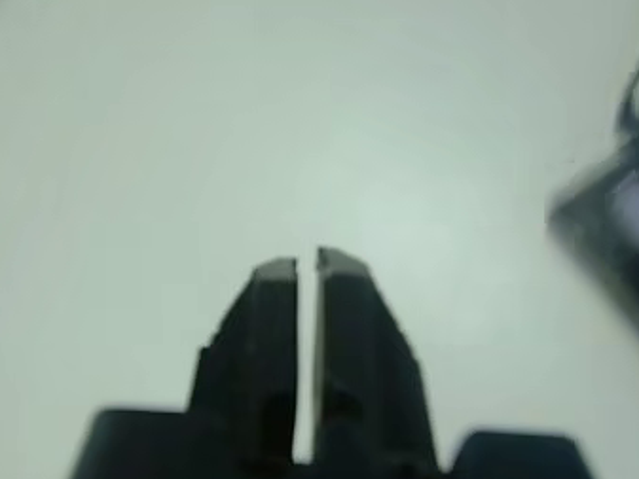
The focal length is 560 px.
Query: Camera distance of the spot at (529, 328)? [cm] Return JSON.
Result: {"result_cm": 23.6}
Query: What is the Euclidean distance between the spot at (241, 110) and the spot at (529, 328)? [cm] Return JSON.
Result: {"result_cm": 19.8}
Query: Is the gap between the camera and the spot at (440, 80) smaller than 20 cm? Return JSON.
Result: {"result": false}
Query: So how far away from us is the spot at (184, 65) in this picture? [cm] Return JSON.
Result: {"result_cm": 35.7}
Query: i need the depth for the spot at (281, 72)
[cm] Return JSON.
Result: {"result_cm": 32.9}
